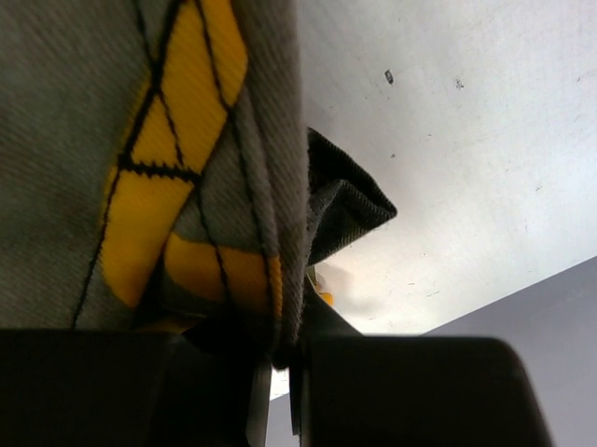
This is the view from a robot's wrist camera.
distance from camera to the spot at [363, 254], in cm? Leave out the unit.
15.6

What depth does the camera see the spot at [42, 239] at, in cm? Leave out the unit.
9.8

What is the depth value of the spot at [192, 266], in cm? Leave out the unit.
9.1

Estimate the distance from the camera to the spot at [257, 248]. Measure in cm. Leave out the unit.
8.5

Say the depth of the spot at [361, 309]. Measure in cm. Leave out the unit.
19.8

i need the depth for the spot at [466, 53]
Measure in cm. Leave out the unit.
9.3

